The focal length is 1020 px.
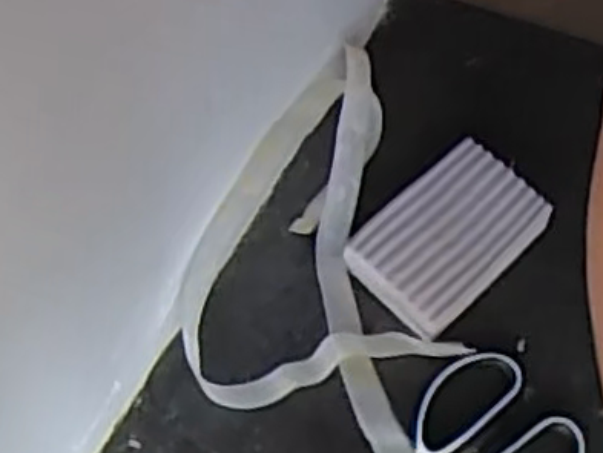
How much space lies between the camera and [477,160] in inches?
24.04

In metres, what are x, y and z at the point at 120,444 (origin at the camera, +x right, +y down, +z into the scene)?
(-0.100, 0.120, 0.560)

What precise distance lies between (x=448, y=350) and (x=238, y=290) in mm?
126

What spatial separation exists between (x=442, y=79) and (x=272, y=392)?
0.25 meters

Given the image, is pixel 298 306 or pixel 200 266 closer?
pixel 200 266

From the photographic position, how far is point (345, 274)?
1.974 feet

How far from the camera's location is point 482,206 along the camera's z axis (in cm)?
60.0

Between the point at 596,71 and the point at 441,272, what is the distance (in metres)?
0.19

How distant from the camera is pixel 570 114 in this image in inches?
26.11

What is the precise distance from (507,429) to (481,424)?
0.047 feet

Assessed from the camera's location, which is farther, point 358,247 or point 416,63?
point 416,63

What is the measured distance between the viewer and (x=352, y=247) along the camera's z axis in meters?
0.59

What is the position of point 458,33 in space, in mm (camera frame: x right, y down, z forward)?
(104, -129, 688)

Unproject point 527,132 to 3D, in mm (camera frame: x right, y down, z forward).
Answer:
(143, -60, 662)

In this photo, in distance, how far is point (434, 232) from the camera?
591 millimetres

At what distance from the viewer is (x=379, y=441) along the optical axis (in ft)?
1.68

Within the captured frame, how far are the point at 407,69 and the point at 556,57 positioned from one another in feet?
0.32

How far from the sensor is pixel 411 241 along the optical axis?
1.923 ft

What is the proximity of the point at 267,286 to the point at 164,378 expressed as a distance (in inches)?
3.23

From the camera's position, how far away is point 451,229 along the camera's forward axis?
59.3 centimetres

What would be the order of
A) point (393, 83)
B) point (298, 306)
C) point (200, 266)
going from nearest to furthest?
point (200, 266), point (298, 306), point (393, 83)

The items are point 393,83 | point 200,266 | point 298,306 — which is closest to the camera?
point 200,266
